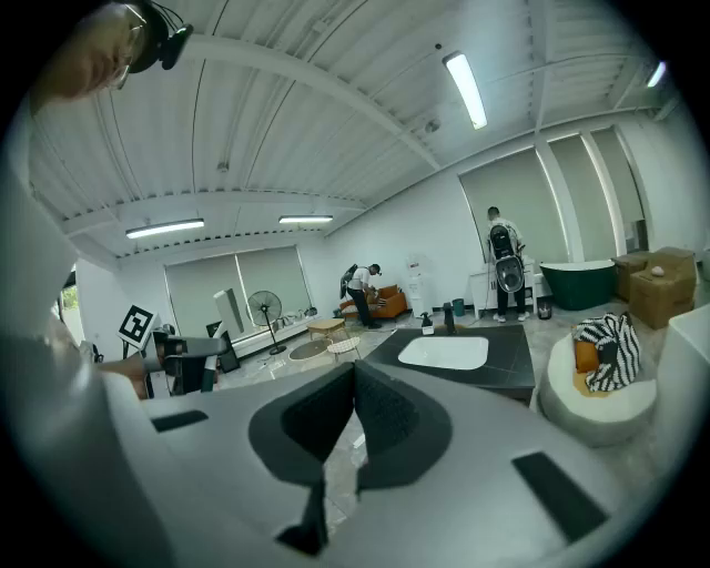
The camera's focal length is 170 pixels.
farthest of the surface at (x=276, y=211) and the surface at (x=252, y=372) = The surface at (x=276, y=211).
farthest of the surface at (x=367, y=192) and the surface at (x=264, y=193) = The surface at (x=367, y=192).
the surface at (x=264, y=193) to the surface at (x=252, y=372) straight line = 3.03 m.
depth of the surface at (x=413, y=133) = 1.73 m.
the surface at (x=448, y=162) depth value = 2.29 m.
the surface at (x=332, y=264) distance from lens = 5.21 m.
distance the surface at (x=276, y=211) to the surface at (x=448, y=162) = 3.34 m.
